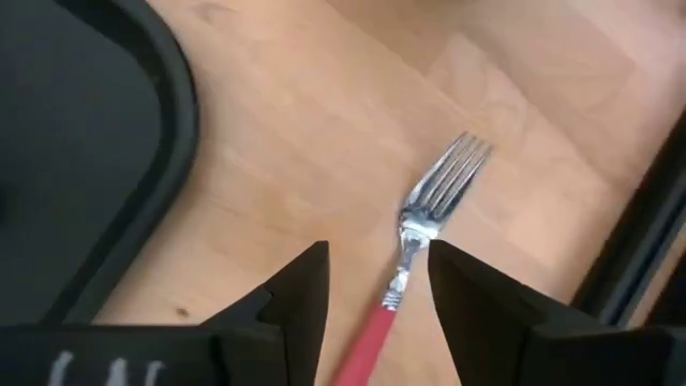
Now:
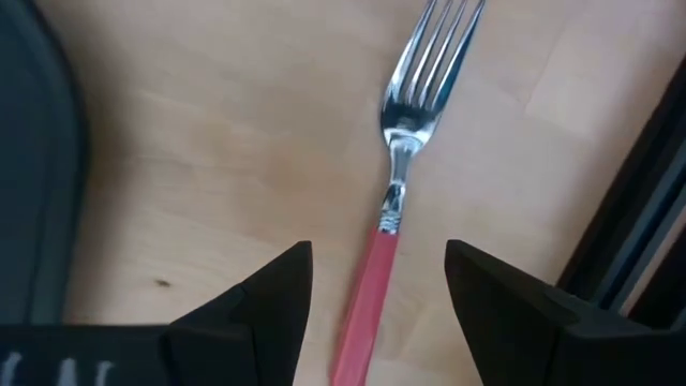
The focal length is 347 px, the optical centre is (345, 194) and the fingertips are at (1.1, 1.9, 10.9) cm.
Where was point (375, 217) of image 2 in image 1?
[380, 292]
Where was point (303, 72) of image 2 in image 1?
[351, 168]
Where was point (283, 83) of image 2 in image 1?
[334, 172]
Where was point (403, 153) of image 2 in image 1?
[412, 243]
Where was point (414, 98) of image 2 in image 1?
[427, 205]
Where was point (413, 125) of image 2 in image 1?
[423, 225]
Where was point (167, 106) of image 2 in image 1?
[244, 167]
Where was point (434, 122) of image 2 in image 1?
[440, 226]
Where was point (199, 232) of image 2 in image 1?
[231, 271]
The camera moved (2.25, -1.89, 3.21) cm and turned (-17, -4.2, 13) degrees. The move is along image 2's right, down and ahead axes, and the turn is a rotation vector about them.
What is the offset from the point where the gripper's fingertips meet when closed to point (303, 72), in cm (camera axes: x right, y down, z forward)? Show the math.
Match in image 1: (351, 168)
Lens distortion: small
With the camera's turn undone = (351, 168) rotated by (17, 4.2, -13) degrees = (359, 56)
Shift in x = 359 − 303 = 56 px
Pixels from centre = 359 − 345 = 14 px
Depth = (focal length × move right − pixels from centre × move ahead) / shift = (347 × 2.25 − 14 × 3.21) / 56 = (780.75 − 44.94) / 56 = 735.81 / 56 = 13.1 cm
Right of the camera = (x − centre x) × depth / focal length = (303 − 345) × 13.1 / 347 = -1.6 cm
Down from the camera = (y − centre y) × depth / focal length = (72 − 194) × 13.1 / 347 = -4.6 cm
From the fingertips = (right, down, depth) − fingertips = (-1.6, -4.6, 13.1) − (1.1, 1.9, 10.9) = (-2.7, -6.5, 2.2) cm
Between the fingers? no
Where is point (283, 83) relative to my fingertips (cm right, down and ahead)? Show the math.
Match in image 1: (334, 172)
Lens distortion: small
With the camera's turn undone = (334, 172) rotated by (17, 4.2, -13) degrees = (342, 65)
Shift in x = 342 − 283 = 59 px
Pixels from centre = 342 − 345 = -3 px
Depth = (focal length × move right − pixels from centre × move ahead) / shift = (347 × 2.25 − (-3) × 3.21) / 59 = (780.75 − (-9.63)) / 59 = 790.38 / 59 = 13.4 cm
Right of the camera = (x − centre x) × depth / focal length = (283 − 345) × 13.4 / 347 = -2.4 cm
Down from the camera = (y − centre y) × depth / focal length = (83 − 194) × 13.4 / 347 = -4.3 cm
From the fingertips = (right, down, depth) − fingertips = (-2.4, -4.3, 13.4) − (1.1, 1.9, 10.9) = (-3.5, -6.2, 2.5) cm
Between the fingers? no
